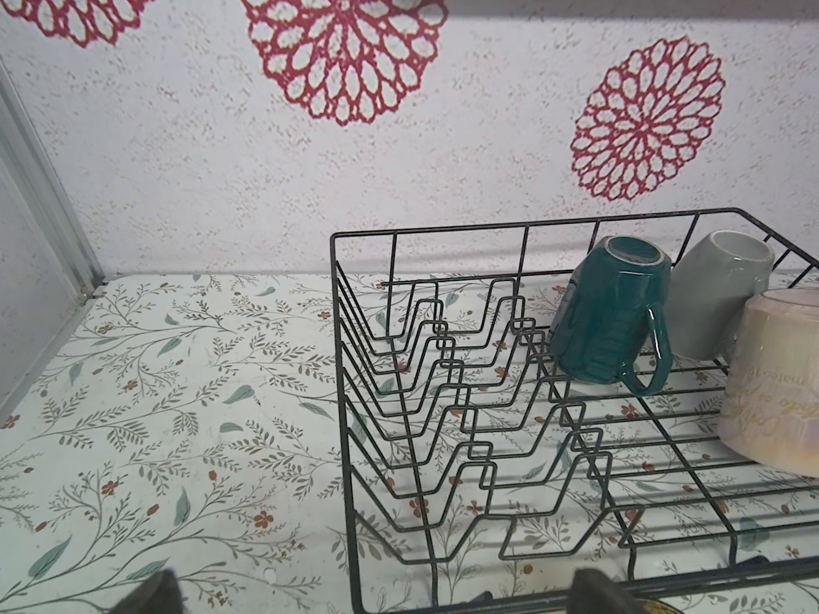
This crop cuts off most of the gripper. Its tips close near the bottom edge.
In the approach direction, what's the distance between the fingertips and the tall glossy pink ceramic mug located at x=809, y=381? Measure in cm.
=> About 19.5 cm.
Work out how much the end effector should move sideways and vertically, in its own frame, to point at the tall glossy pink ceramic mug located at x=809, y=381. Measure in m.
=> Go 0.305 m to the right and 0.061 m down.
